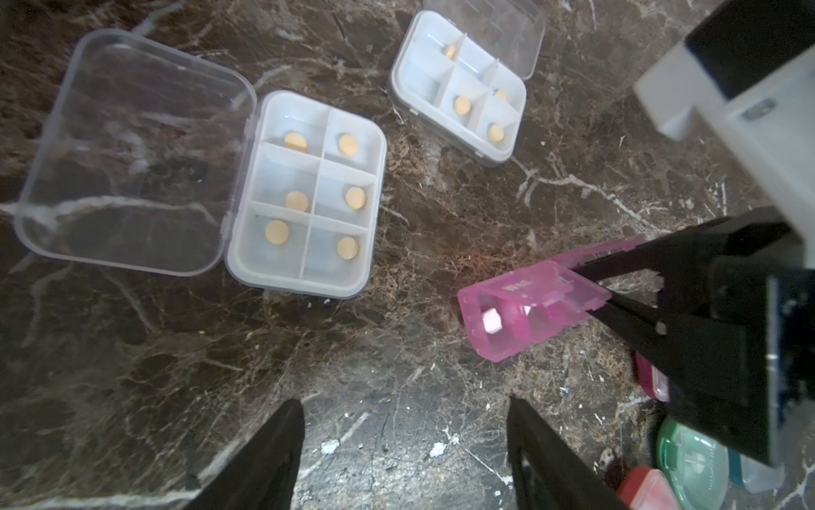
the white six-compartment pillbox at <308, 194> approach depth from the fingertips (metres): 0.082
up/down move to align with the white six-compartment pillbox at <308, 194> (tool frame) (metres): up 0.048
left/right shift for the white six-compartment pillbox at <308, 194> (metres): left 0.049
